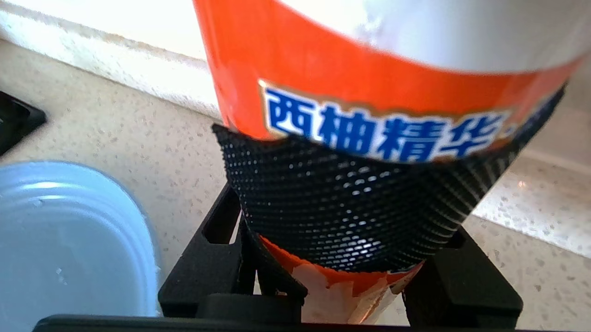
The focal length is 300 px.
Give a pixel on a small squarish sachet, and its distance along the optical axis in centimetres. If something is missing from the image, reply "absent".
absent
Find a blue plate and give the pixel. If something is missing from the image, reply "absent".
(x=59, y=239)
